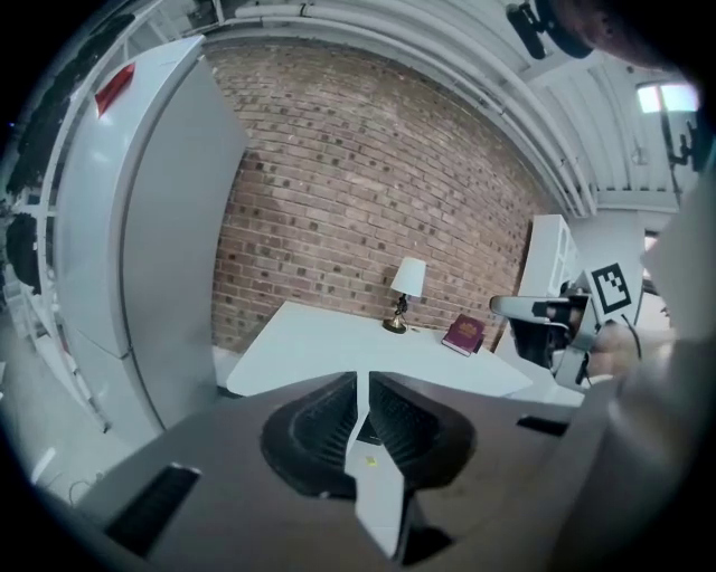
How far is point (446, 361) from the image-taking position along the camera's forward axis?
63.7cm

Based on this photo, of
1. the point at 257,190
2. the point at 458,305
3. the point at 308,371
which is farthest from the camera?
the point at 458,305

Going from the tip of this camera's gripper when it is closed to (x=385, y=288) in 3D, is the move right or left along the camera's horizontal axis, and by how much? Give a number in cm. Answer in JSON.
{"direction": "right", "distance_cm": 13.0}

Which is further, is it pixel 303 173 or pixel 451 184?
pixel 451 184

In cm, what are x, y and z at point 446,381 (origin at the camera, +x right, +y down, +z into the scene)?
(29.4, 31.7, 49.5)

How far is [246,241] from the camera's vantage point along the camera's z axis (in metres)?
0.713

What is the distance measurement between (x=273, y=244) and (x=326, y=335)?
1.661 feet

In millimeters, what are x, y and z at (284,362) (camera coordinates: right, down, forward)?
(-198, 194, 399)

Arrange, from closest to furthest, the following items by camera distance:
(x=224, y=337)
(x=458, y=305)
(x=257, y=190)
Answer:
(x=257, y=190) → (x=224, y=337) → (x=458, y=305)

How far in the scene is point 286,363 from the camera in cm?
39.9

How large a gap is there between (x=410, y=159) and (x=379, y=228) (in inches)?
17.66

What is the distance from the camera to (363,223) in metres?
0.816

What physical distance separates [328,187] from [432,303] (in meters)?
0.887

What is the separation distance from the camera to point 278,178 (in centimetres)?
67.7

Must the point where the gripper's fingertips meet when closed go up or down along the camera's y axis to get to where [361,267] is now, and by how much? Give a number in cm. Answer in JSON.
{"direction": "up", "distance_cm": 16.2}

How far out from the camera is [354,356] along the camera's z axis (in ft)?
1.727

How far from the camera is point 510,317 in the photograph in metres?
0.187

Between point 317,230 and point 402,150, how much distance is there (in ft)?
2.142

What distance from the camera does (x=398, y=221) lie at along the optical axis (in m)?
0.851

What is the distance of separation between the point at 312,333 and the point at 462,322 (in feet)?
2.510

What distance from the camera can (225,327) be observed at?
0.774 metres

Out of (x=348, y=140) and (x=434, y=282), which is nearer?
(x=348, y=140)

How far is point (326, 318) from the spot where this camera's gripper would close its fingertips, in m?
0.676

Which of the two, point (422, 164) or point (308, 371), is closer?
point (308, 371)

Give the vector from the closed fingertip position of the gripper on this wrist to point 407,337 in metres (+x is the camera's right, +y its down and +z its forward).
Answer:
(0.223, 0.189, 0.679)

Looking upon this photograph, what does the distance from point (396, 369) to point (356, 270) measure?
1.698 ft

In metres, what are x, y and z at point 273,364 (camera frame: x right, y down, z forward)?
(-0.218, 0.192, 0.375)
